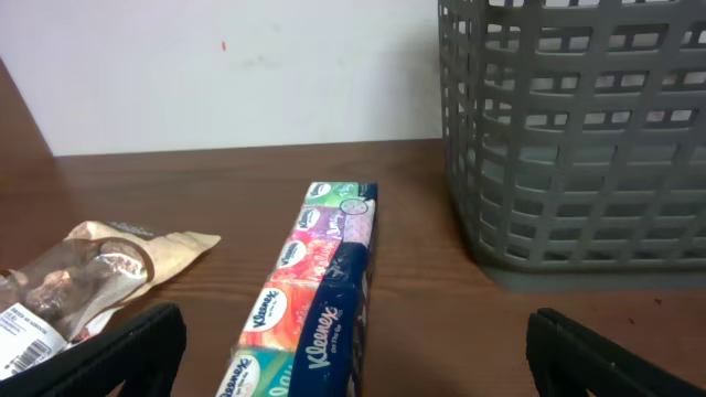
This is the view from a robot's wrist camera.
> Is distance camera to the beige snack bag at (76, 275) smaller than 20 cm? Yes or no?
no
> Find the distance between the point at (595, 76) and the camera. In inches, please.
7.6 in
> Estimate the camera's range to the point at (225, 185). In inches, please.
20.4 in
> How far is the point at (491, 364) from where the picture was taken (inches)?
10.3 in
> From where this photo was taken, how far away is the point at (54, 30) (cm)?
53.7 cm
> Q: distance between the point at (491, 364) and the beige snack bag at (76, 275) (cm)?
35.3 cm
